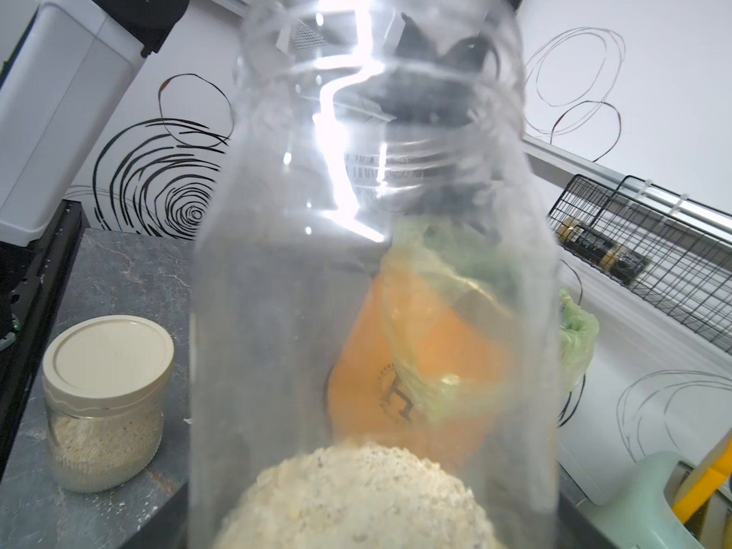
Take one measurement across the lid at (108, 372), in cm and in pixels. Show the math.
Physical size ≈ 7.9 cm
Edge pixels: (102, 316), (114, 414)
Apparent size = √((114 − 102)² + (414 − 316)²) = 99 px
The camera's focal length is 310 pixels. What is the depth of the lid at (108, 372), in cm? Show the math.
Depth = focal length × physical size ÷ apparent size = 310 × 7.9 ÷ 99 = 24.7 cm
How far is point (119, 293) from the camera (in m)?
0.439
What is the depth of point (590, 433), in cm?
54.9
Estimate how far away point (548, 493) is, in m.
0.425
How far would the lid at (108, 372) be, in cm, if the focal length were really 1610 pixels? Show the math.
Depth = focal length × physical size ÷ apparent size = 1610 × 7.9 ÷ 99 = 128.5 cm
